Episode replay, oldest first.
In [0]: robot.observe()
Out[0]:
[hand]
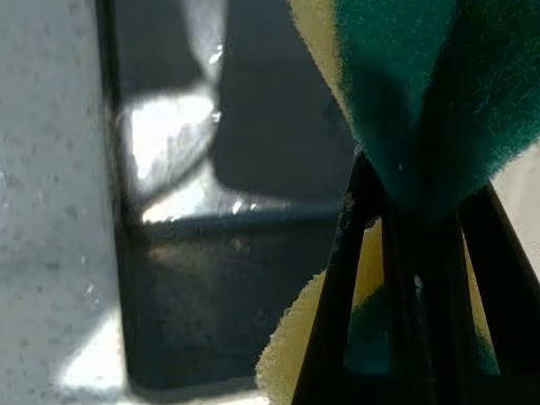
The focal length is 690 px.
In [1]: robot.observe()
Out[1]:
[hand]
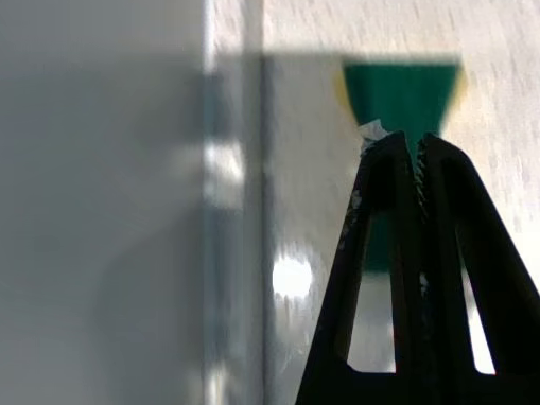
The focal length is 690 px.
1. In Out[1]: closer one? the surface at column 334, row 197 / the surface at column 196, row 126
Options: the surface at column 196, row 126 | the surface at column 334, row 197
the surface at column 196, row 126
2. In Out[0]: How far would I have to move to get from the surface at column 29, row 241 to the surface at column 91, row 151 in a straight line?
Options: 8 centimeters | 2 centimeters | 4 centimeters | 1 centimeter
4 centimeters
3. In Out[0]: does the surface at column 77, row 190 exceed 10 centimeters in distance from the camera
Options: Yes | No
Yes
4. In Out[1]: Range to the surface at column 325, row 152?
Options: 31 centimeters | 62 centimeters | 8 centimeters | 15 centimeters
31 centimeters
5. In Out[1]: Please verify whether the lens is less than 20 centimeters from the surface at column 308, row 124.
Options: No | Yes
No
